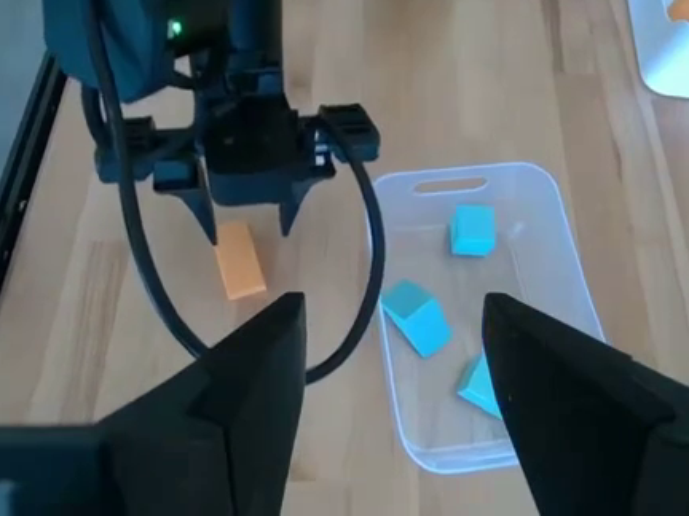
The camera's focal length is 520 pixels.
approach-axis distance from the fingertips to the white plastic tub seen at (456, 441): 19.9cm
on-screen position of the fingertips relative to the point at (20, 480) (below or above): above
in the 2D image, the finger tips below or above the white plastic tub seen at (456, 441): above
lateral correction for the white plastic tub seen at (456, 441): right
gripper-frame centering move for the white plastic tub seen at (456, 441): right: 7.5cm / down: 22.4cm
